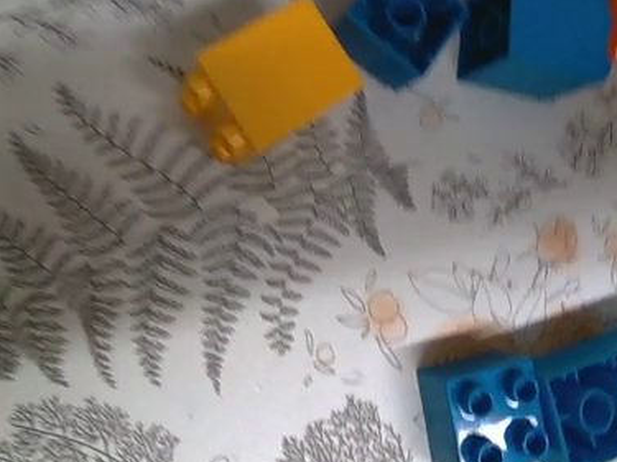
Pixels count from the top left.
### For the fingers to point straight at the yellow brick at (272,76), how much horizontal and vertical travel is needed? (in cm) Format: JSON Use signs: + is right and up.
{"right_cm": -0.8, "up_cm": 1.4}

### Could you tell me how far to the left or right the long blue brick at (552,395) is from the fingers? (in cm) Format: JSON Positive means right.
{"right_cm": 7.9}

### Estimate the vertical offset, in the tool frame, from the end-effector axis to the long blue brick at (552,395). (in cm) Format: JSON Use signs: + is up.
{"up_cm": -8.2}

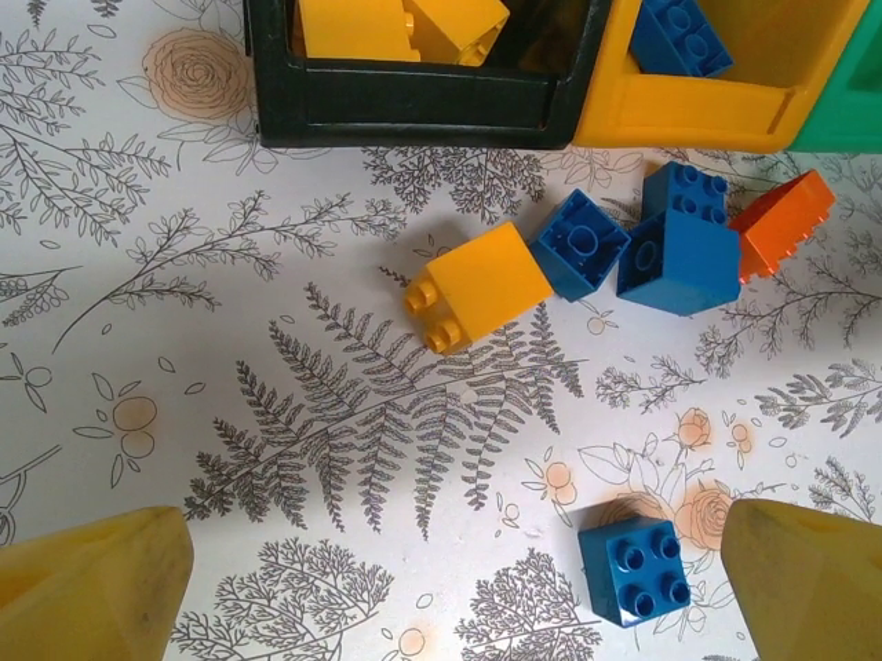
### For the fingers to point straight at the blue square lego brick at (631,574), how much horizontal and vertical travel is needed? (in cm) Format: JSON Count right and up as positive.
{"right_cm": 6.6, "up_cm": -9.4}

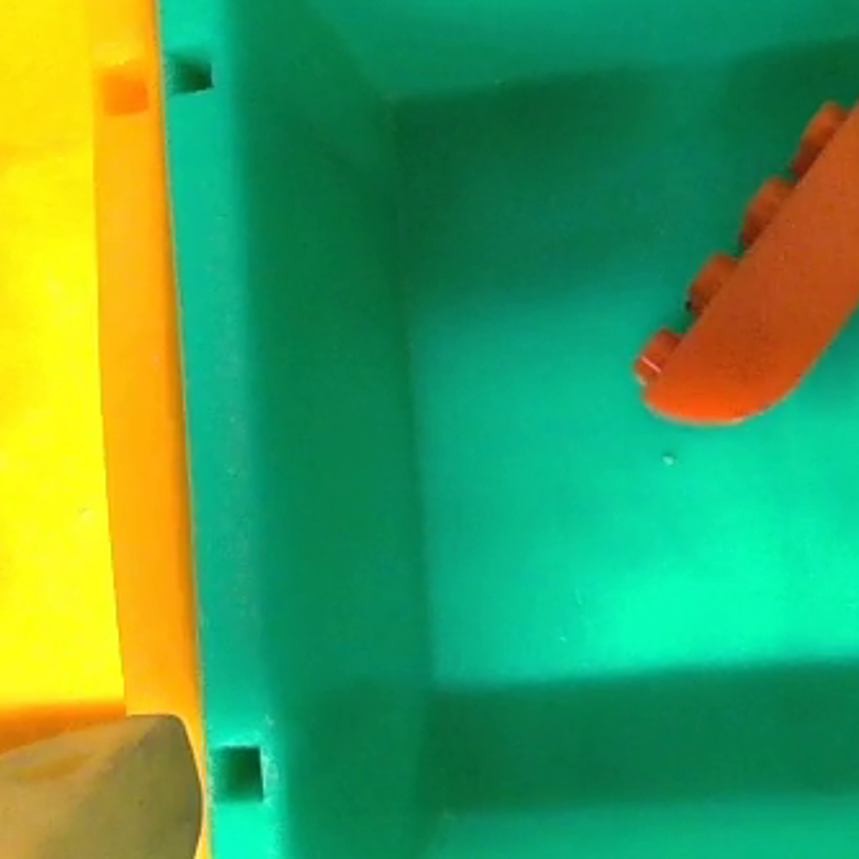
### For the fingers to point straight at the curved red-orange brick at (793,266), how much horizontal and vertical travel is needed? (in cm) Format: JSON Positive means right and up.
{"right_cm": 3.9, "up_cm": 1.9}

